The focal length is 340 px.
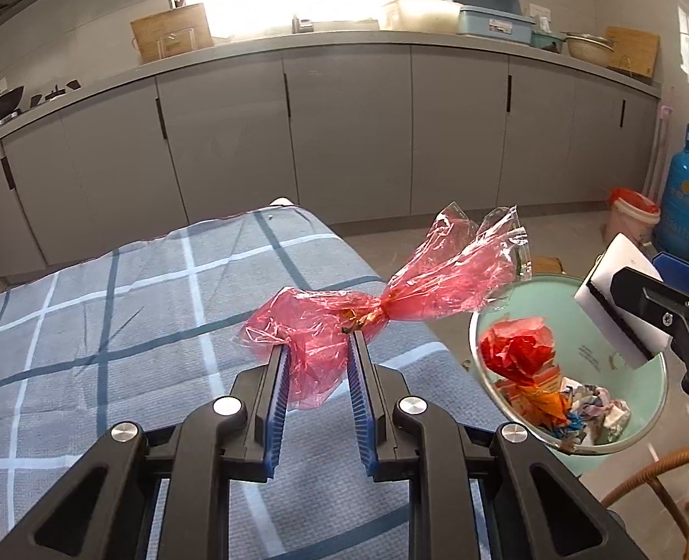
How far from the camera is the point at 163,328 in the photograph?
28.5 cm

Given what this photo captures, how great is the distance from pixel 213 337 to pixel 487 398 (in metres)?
0.228

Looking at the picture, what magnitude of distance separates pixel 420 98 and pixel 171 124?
0.849 meters

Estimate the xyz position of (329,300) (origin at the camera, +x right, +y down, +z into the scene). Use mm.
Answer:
(-6, 8, 128)

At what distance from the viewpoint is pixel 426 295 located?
12.7 centimetres

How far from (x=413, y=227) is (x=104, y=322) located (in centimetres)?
119.8

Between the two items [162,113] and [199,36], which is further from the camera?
[199,36]

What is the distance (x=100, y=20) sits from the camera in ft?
3.102

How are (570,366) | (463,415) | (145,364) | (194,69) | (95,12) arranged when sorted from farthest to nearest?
(95,12) > (194,69) > (570,366) > (145,364) > (463,415)

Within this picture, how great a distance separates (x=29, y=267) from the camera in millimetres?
1095

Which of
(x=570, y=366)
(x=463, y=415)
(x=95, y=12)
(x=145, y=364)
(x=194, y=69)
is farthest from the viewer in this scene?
(x=95, y=12)

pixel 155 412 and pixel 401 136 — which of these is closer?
pixel 155 412

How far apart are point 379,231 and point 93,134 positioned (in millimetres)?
1160

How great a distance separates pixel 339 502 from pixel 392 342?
0.438 feet

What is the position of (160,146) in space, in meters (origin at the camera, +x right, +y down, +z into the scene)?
(-0.624, -0.450, 0.965)

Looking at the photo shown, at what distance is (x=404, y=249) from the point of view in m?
1.253

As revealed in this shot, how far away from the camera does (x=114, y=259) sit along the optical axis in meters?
0.369

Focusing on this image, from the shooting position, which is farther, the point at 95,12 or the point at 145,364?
the point at 95,12

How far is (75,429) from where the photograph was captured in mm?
187

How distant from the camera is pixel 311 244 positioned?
1.291ft

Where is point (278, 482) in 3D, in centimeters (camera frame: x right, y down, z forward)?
(-3.8, 12.6, 17.9)

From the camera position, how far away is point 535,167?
4.075 feet

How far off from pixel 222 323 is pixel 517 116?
1314 mm
